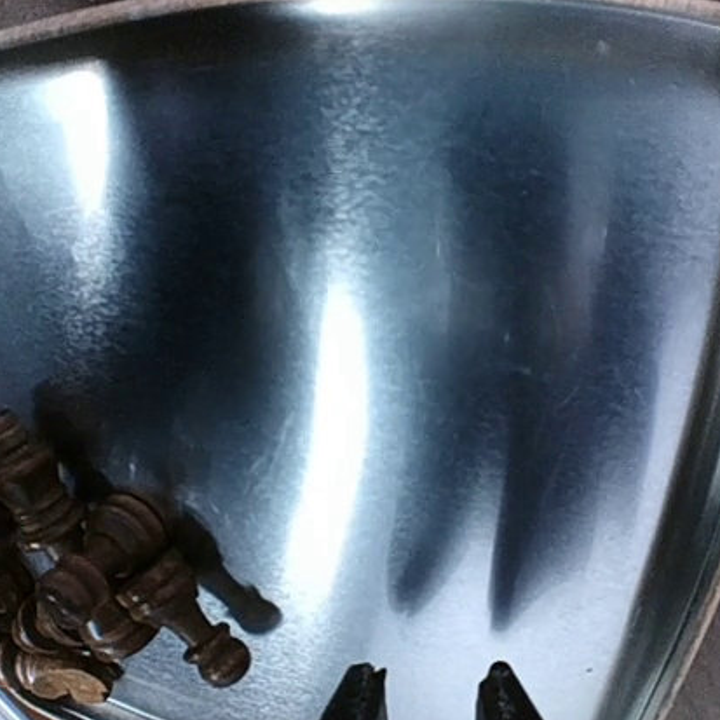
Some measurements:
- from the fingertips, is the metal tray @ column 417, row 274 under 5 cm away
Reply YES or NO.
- NO
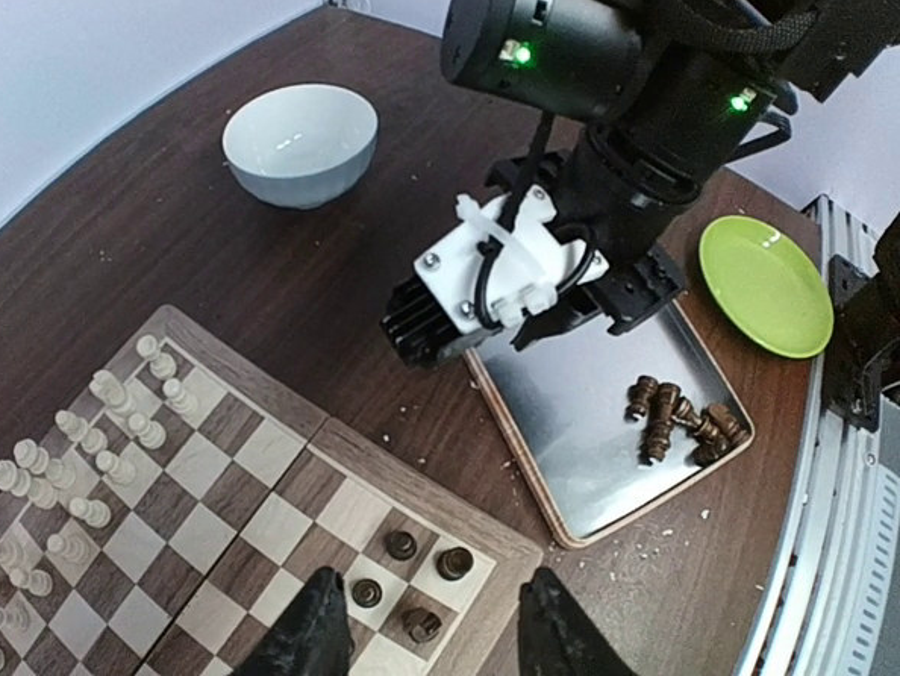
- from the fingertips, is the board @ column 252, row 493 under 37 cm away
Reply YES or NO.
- YES
